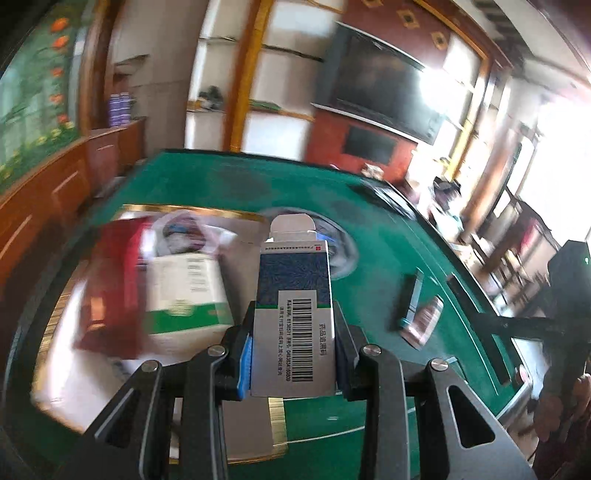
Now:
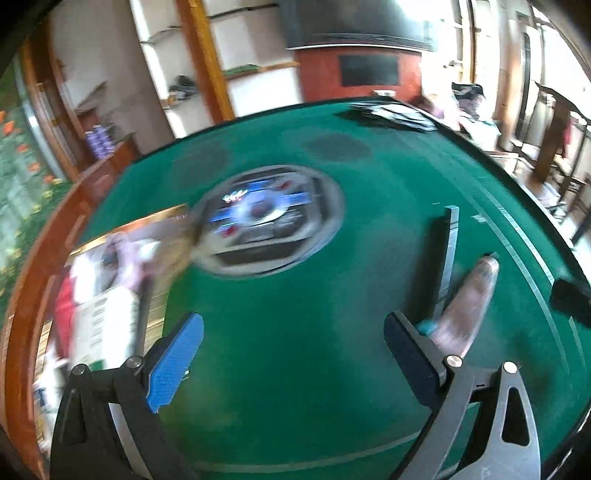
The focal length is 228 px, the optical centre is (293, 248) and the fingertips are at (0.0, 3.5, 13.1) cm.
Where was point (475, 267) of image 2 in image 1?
[430, 301]
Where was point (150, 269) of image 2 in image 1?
[223, 251]
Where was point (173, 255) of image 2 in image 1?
[244, 249]
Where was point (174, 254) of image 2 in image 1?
[246, 248]
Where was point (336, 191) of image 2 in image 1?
[353, 244]
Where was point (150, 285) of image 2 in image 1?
[223, 263]
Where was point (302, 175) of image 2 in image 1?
[331, 225]
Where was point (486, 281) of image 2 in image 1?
[436, 308]
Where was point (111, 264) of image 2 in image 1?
[186, 234]
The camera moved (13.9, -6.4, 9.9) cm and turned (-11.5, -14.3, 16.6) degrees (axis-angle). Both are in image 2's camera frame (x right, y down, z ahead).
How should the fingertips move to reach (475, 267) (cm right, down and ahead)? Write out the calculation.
Same point in image 1: (430, 301)
Lens distortion: noticeable, but triangulation still works here
With the camera's turn undone = (430, 301) rotated by (11.5, 14.3, -16.6) degrees = (526, 202)
Disparity in y = 202 - 267 = -65 px
Pixels from centre = 202 - 248 = -46 px
Depth = (focal length × move down - pixels from centre × move ahead) / disparity = (228 × (-6.4) - (-46) × 9.9) / (-65) = (-1459.2 - (-455.4)) / (-65) = -1003.8 / (-65) = 15.4 cm
Right of the camera ≈ 16.2 cm
Down from the camera ≈ 1.7 cm
From the fingertips = (right, down, depth) - fingertips = (16.2, 1.7, 15.4) - (0.0, 3.5, 13.1) = (16.2, -1.8, 2.3) cm
Is that point where the fingertips would close? no
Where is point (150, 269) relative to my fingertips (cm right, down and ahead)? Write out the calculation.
Same point in image 1: (223, 251)
Lens distortion: too large to triangulate
Depth by eye ≈ 21.6 cm
Right of the camera ≈ -16.0 cm
Down from the camera ≈ 2.4 cm
From the fingertips = (right, down, depth) - fingertips = (-16.0, 2.4, 21.6) - (0.0, 3.5, 13.1) = (-16.0, -1.1, 8.5) cm
Is that point where the fingertips would close? no
